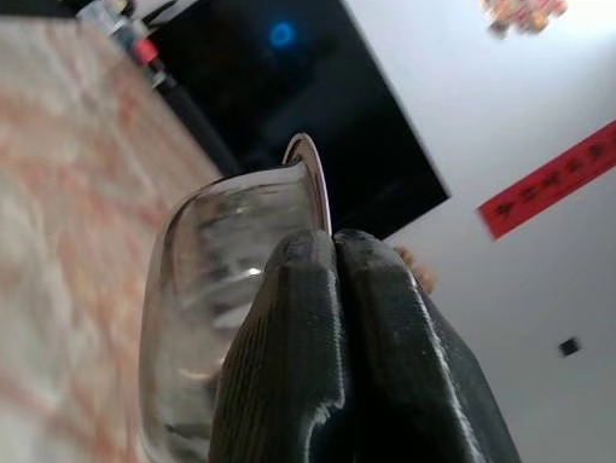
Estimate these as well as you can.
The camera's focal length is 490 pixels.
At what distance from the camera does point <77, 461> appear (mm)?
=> 266
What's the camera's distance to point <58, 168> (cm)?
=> 45.0
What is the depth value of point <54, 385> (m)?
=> 0.283
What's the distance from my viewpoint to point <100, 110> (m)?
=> 0.670
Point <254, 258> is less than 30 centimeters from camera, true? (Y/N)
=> Y
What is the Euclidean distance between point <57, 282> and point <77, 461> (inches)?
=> 5.2
